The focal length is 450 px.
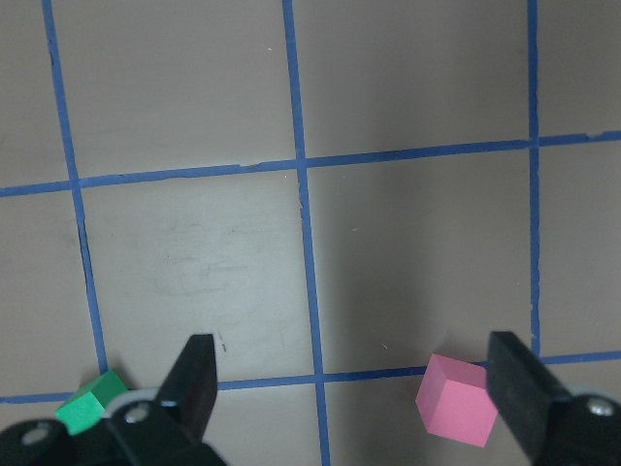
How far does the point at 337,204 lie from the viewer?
0.474 m

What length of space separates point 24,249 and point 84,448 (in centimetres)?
46.8

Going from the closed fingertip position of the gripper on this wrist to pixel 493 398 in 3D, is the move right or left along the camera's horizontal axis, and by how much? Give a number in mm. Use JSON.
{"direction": "right", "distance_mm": 43}

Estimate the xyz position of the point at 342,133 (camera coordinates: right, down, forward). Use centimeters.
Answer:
(2.4, -10.0, 46.3)

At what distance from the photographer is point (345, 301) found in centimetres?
48.9

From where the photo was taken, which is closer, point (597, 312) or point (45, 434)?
point (45, 434)

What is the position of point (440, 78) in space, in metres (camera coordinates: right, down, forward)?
(0.122, -0.153, 0.454)

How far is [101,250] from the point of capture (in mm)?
483

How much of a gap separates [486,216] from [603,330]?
183 mm

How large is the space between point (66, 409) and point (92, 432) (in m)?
0.429

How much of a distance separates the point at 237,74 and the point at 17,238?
29.1 cm

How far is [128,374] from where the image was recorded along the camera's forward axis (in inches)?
19.84

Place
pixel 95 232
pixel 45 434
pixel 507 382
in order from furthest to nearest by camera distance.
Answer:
1. pixel 95 232
2. pixel 507 382
3. pixel 45 434

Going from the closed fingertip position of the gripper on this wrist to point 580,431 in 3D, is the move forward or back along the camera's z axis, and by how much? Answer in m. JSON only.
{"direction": "back", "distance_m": 0.069}

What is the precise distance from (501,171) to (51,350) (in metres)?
0.522

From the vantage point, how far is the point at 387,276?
48.5cm

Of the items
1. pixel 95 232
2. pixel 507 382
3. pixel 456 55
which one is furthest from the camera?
pixel 95 232

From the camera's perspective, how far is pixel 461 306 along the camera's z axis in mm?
489

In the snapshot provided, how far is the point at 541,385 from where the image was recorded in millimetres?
110

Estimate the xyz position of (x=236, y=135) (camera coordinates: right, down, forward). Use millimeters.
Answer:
(-84, -98, 464)

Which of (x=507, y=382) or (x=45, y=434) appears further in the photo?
(x=507, y=382)

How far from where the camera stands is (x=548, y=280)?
48.4 cm

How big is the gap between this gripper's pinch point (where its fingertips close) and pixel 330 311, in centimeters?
33.5

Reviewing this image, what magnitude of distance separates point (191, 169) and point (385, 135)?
0.202 metres

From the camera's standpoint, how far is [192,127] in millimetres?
463

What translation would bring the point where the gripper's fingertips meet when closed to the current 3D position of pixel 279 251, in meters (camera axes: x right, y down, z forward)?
(-0.052, -0.017, 0.322)

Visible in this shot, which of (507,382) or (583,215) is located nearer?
(507,382)
